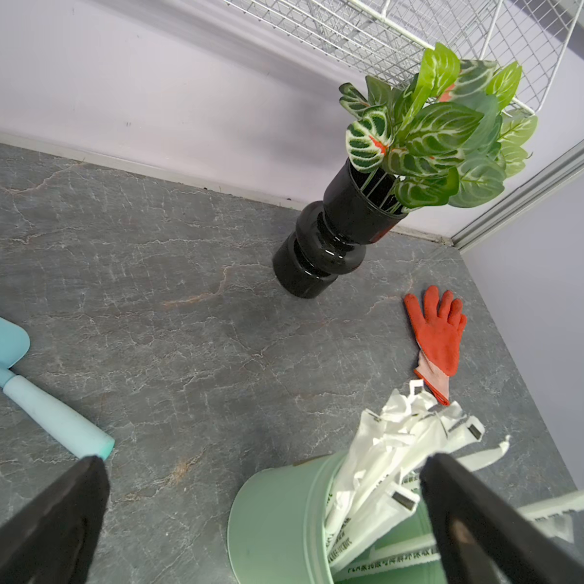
fingertips past the mint-green cup after moving the gripper 50 millimeters forward?
a: No b: Yes
a
How should the gripper move sideways to get away from the black vase: to the left or to the right?
a: right b: left
b
If I jog the gripper right, will it be heading toward the mint-green cup?
a: Yes b: No
a
does moving the mint-green cup to the black vase mean bringing it closer to the camera or farther from the camera?
a: farther b: closer
a
Which vertical direction, in this photo, should the gripper move to close the distance between itself and the mint-green cup?
a: down b: up
a
In the wrist camera image, which vertical direction is the mint-green cup from the black vase? Pick down or up.
a: down b: up
a
